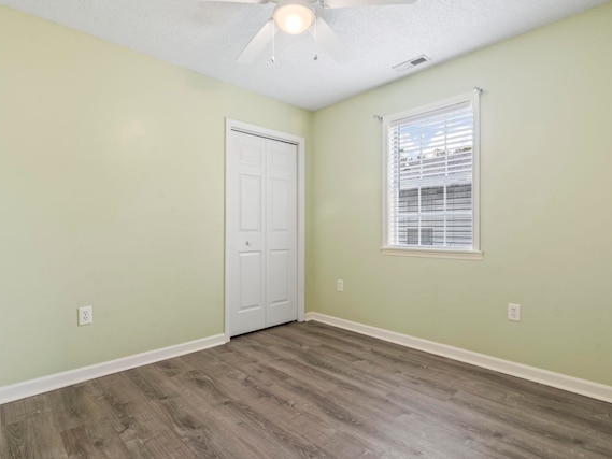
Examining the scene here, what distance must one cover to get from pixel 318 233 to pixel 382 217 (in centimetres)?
91

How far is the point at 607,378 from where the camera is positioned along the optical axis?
2.14 meters

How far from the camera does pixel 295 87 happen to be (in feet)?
10.9

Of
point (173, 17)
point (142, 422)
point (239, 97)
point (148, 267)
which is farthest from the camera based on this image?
point (239, 97)

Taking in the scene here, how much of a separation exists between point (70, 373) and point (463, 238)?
3.16 metres

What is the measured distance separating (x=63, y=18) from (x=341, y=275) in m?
3.20

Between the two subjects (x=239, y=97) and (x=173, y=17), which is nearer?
(x=173, y=17)

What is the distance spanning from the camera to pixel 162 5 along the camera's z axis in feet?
6.89

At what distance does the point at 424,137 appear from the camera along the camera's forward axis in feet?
10.1

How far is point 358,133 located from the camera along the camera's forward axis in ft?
11.7

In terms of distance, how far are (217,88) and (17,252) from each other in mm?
2082

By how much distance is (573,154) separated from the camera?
2254 mm

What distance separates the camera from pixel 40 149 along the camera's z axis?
2.21 m

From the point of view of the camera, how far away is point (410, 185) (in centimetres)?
320

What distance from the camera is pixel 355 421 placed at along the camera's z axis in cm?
188

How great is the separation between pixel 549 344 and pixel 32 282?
11.6ft

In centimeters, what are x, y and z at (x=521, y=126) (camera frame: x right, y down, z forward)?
(158, -76, 247)

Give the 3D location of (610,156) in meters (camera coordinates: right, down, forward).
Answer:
(1.91, -0.46, 2.13)

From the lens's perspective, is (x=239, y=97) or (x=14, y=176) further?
(x=239, y=97)

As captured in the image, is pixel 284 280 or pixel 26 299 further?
pixel 284 280

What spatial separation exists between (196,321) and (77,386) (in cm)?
96

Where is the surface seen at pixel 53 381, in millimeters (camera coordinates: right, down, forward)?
(-1720, 1031, 2230)

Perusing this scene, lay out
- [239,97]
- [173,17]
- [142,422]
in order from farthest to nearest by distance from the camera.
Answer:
1. [239,97]
2. [173,17]
3. [142,422]
